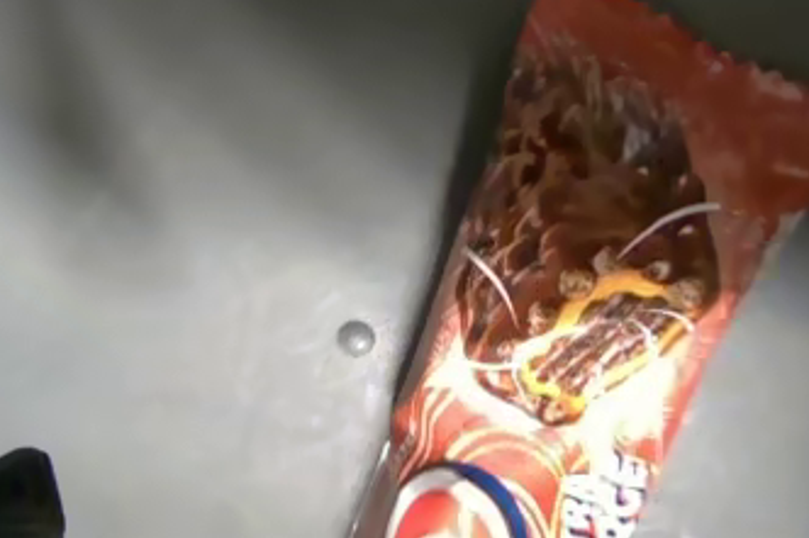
### from the fingertips, is the orange-red packet under 3 centimetres away
Yes or no?
no

